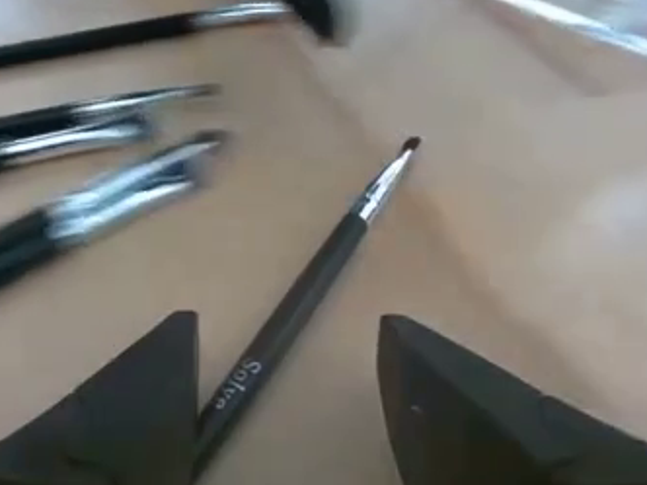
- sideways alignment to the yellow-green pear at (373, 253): Not in this picture
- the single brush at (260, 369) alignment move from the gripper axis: Left: 0.6 cm and down: 0.9 cm
